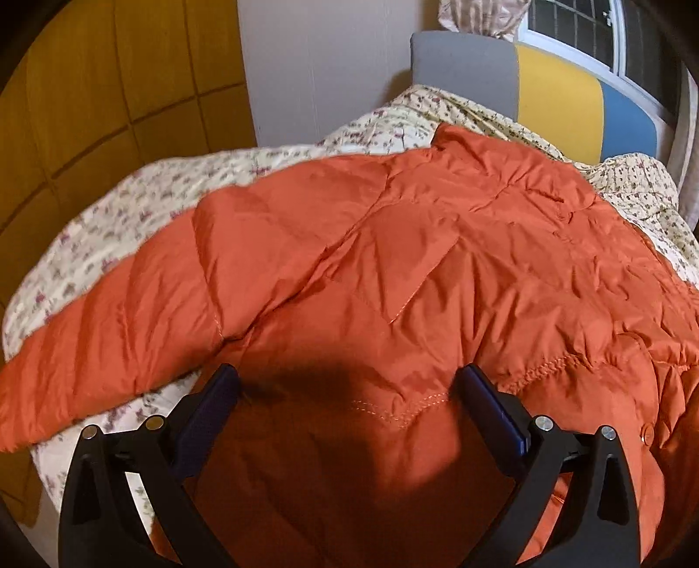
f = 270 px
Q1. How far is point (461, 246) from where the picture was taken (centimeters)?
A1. It's roughly 14.0 cm from the lens.

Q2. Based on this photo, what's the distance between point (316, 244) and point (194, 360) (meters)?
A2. roughly 0.092 m

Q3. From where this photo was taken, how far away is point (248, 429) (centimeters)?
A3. Somewhere near 9.8 cm.

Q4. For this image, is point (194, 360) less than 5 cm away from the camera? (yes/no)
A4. No

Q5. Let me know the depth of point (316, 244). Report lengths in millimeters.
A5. 148 mm from the camera.

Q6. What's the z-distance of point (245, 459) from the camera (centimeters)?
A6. It's roughly 8.8 cm from the lens.

